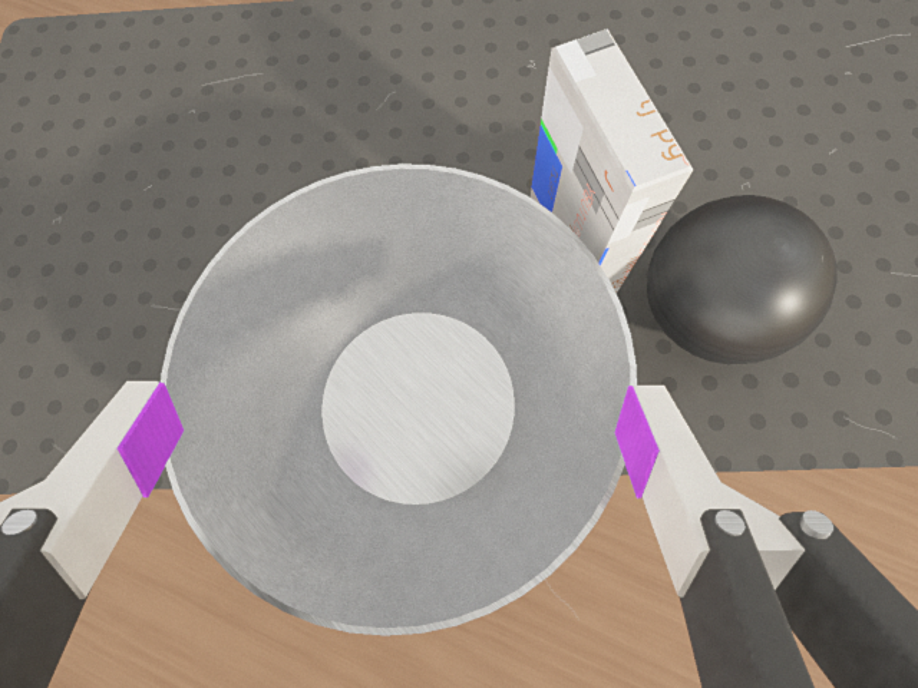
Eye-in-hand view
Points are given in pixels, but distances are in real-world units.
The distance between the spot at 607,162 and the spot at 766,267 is 6 cm.
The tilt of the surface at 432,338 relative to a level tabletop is 0°.
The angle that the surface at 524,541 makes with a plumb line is 27°.
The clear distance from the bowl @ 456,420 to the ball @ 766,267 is 3 cm.
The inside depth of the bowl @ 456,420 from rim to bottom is 5 cm.
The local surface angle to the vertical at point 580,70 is 90°.
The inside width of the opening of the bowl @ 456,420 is 13 cm.
